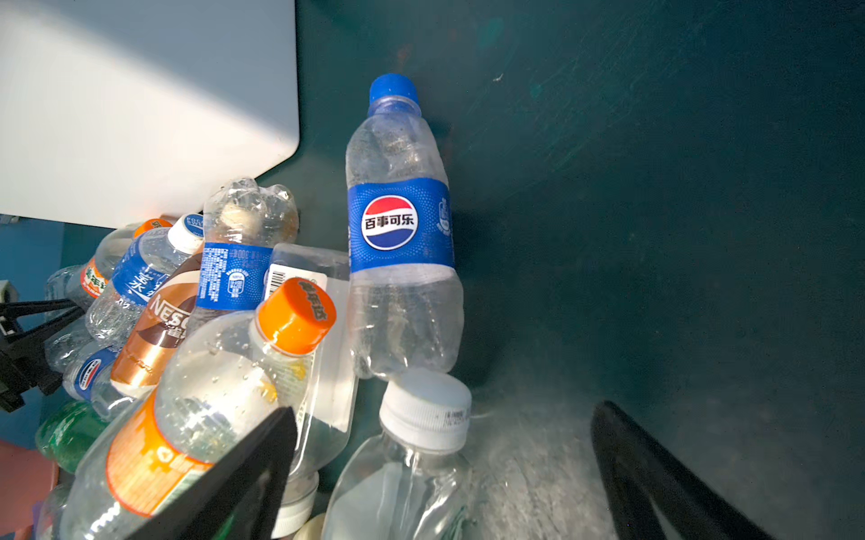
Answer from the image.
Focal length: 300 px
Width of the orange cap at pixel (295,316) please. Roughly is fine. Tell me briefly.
3 cm, roughly.
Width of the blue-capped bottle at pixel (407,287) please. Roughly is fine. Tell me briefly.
5 cm, roughly.
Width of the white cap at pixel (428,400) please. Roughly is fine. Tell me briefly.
4 cm, roughly.
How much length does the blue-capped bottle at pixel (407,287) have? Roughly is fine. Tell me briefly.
About 15 cm.
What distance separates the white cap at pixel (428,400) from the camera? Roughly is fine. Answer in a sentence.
It's 12 cm away.
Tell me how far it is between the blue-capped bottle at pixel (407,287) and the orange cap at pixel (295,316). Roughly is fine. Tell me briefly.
About 5 cm.
